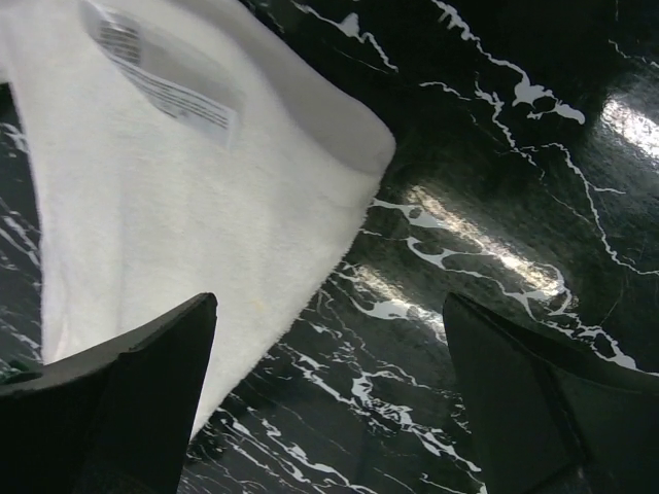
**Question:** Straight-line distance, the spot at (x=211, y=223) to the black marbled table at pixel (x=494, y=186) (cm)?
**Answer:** 14.8 cm

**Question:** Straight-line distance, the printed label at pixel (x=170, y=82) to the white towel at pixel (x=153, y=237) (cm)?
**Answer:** 10.4 cm

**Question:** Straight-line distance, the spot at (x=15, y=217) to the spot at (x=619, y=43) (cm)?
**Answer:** 41.7 cm

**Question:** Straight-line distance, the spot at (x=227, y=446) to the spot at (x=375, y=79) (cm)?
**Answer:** 40.2 cm

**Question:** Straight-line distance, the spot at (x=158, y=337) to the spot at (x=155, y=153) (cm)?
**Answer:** 14.5 cm

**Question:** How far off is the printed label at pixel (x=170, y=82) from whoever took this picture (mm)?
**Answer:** 175 mm

